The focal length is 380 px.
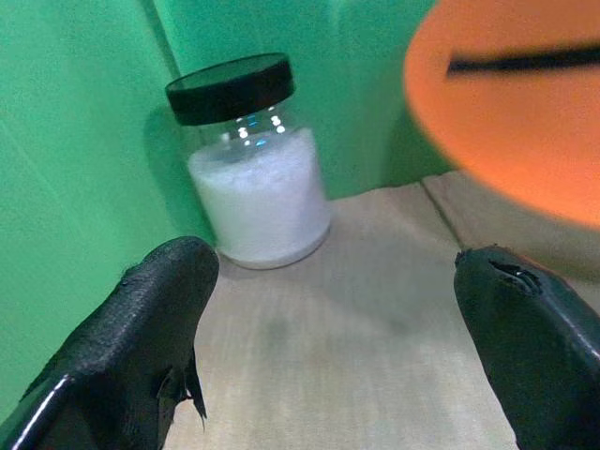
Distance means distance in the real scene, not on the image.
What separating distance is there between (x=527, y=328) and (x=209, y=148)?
254mm

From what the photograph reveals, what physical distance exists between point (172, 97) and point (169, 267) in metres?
0.230

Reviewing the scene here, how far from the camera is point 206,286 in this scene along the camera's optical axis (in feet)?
0.313

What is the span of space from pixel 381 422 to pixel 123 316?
0.586 feet

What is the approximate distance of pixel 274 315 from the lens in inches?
11.41

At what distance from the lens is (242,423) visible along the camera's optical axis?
0.726 ft

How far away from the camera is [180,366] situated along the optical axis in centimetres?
8.0

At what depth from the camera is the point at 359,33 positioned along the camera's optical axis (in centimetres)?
33.0

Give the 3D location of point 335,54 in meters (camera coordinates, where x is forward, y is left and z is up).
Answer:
(0.339, -0.028, 0.150)

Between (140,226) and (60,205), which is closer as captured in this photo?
(60,205)

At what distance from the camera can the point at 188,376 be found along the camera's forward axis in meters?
0.086

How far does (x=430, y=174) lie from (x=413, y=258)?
0.426 feet

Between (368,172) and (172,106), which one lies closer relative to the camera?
(172,106)

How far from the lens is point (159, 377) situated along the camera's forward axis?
2.79 inches

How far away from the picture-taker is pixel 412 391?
0.212 metres

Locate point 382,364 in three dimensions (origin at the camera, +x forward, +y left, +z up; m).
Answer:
(0.231, -0.048, -0.084)

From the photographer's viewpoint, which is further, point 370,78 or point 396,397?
point 370,78

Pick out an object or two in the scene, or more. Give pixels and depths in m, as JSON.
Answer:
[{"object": "black-lidded jar", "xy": [253, 169], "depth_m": 0.291}]
